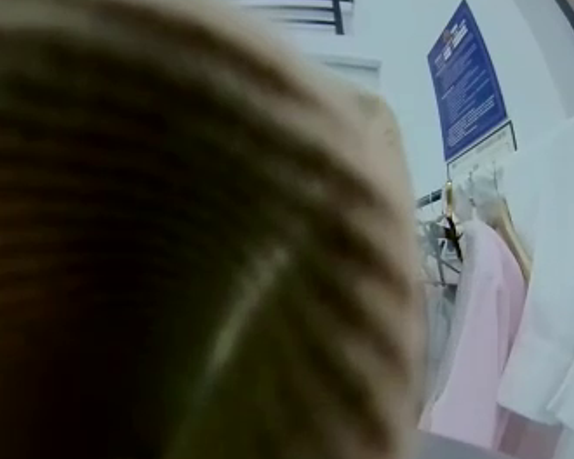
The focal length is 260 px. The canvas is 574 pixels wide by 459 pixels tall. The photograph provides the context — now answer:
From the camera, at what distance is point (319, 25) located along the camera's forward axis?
186.5 centimetres

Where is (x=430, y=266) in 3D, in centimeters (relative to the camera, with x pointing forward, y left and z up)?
(77.5, -44.6, -10.7)

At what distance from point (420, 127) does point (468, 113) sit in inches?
12.70

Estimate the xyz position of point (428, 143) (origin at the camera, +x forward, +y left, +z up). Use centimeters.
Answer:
(94.8, -53.6, 33.0)

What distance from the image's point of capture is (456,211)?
555 mm

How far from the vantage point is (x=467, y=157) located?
72.1 centimetres

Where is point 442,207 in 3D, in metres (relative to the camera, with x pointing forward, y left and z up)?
(0.615, -0.381, 0.059)

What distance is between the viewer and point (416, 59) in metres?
1.006

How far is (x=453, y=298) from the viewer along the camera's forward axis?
744 millimetres

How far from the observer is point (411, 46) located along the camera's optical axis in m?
1.037

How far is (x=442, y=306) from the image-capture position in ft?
2.592

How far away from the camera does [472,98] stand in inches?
26.77

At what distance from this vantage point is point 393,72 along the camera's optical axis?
1258mm
